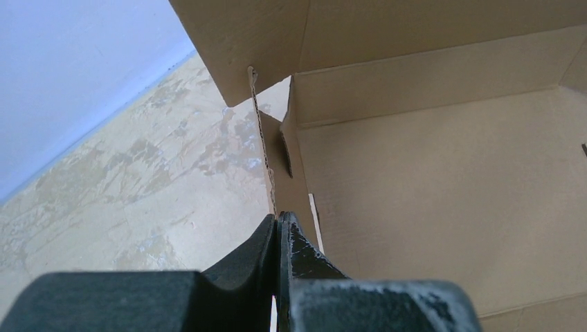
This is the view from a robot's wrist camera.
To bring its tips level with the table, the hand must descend 18 cm.
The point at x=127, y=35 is 6 cm above the table.
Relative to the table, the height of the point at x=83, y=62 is 7 cm.
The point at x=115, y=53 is 5 cm above the table.
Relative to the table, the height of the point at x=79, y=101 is 3 cm.
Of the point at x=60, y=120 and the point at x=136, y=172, the point at x=60, y=120 is higher.
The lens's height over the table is 31 cm.
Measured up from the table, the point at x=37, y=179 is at 0 cm.
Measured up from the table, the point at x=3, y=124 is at 7 cm.
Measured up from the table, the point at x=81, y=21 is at 11 cm.
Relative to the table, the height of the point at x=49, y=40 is 11 cm.
